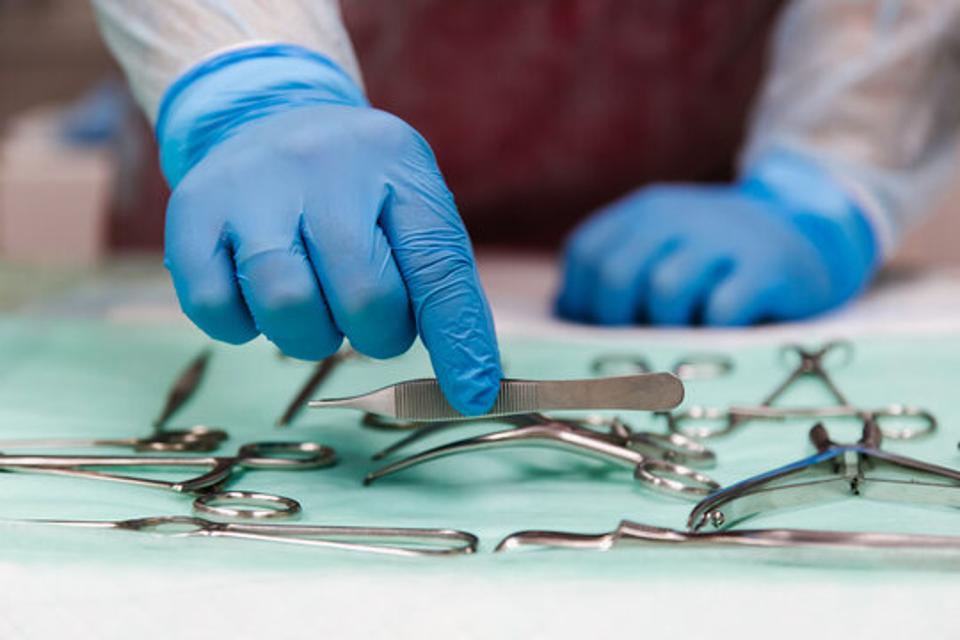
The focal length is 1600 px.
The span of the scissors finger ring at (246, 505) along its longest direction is 3.3 cm.
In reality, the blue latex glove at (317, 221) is 9.6 cm wide.
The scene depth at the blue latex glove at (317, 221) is 53.4 cm.
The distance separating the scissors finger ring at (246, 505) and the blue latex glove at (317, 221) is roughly 9.7 cm.
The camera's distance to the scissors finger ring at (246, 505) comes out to 51.5 cm.
